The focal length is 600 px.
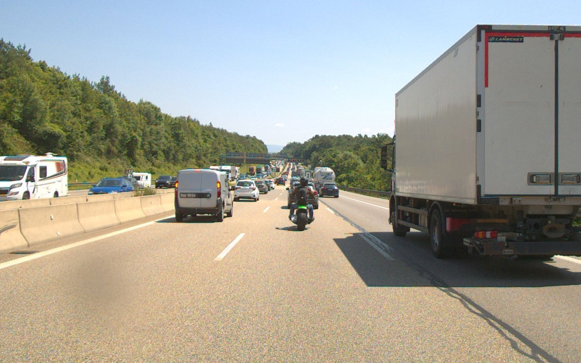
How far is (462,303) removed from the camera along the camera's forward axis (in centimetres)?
761

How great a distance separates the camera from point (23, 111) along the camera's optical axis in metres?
79.2

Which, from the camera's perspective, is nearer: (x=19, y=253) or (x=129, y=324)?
(x=129, y=324)

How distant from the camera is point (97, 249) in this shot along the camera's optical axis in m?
13.6

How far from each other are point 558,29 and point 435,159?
4.03m

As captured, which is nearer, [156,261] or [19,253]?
[156,261]

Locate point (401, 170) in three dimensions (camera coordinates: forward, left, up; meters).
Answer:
(16.33, -3.05, 0.29)

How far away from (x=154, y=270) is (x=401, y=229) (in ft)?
26.7

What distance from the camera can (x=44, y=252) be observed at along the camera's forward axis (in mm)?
12941

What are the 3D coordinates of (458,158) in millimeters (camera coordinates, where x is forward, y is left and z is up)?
(10600, -3012, 384)

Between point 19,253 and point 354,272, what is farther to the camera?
point 19,253

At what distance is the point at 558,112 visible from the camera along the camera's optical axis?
353 inches

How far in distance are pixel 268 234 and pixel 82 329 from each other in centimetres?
1148

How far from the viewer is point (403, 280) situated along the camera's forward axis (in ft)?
31.0

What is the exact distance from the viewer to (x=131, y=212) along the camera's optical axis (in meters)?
22.3

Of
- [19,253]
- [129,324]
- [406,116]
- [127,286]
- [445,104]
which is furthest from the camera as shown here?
[406,116]

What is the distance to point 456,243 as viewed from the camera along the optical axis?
37.0ft

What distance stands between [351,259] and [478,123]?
3.88 metres

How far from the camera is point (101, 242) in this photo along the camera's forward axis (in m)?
14.9

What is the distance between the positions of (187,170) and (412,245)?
10660mm

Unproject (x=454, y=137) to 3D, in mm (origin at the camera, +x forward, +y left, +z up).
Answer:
(10914, -3030, 783)

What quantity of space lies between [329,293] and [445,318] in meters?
1.96

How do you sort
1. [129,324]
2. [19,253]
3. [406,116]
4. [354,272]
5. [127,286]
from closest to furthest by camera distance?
[129,324] < [127,286] < [354,272] < [19,253] < [406,116]
